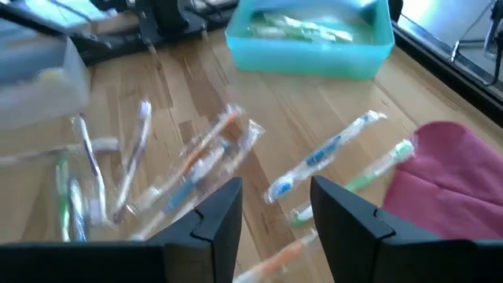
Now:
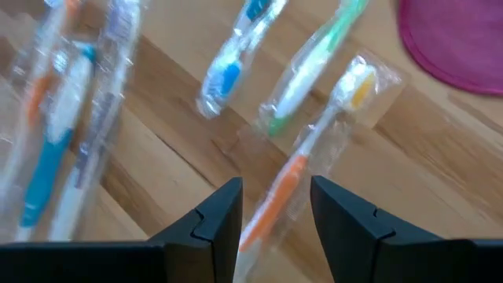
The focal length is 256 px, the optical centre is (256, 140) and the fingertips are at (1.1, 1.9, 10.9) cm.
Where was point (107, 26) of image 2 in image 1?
[240, 140]
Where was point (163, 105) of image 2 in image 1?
[247, 186]
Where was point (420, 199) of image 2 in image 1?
out of view
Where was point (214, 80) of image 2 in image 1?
[276, 187]
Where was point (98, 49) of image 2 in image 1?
[230, 147]
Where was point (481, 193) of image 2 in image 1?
out of view
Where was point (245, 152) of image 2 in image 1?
[275, 227]
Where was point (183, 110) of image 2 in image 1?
[255, 193]
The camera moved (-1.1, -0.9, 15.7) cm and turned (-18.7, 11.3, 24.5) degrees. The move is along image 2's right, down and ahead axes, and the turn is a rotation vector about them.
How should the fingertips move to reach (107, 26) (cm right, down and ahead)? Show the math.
Match in image 1: (240, 140)
Lens distortion: small
With the camera's turn undone = (240, 140) rotated by (18.7, -11.3, -24.5) degrees = (170, 73)
Parallax in x = 170 - 107 = 63 px
Pixels from centre = 170 - 256 = -86 px
Depth = (focal length * move right - pixels from centre * move ahead) / parallax = (256 * (-1.1) - (-86) * 15.7) / 63 = (-281.6 - (-1350.2)) / 63 = 1068.6 / 63 = 17.0 cm
Right of the camera ≈ -10.1 cm
Down from the camera ≈ -7.7 cm
Offset = (right, down, depth) - fingertips = (-10.1, -7.7, 17.0) - (1.1, 1.9, 10.9) = (-11.2, -9.6, 6.1) cm
If I closed now, would that point be between the fingertips? no
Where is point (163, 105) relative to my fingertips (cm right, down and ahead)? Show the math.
Match in image 1: (247, 186)
Lens distortion: small
With the camera's turn undone = (247, 186) rotated by (18.7, -11.3, -24.5) degrees = (199, 115)
Parallax in x = 199 - 163 = 36 px
Pixels from centre = 199 - 256 = -57 px
Depth = (focal length * move right - pixels from centre * move ahead) / parallax = (256 * (-1.1) - (-57) * 15.7) / 36 = (-281.6 - (-894.9)) / 36 = 613.3 / 36 = 17.0 cm
Right of the camera = (x - centre x) * depth / focal length = (163 - 256) * 17.0 / 256 = -6.2 cm
Down from the camera = (y - centre y) * depth / focal length = (105 - 140) * 17.0 / 256 = -2.3 cm
Offset = (right, down, depth) - fingertips = (-6.2, -2.3, 17.0) - (1.1, 1.9, 10.9) = (-7.3, -4.2, 6.1) cm
If I closed now, would that point be between the fingertips? no
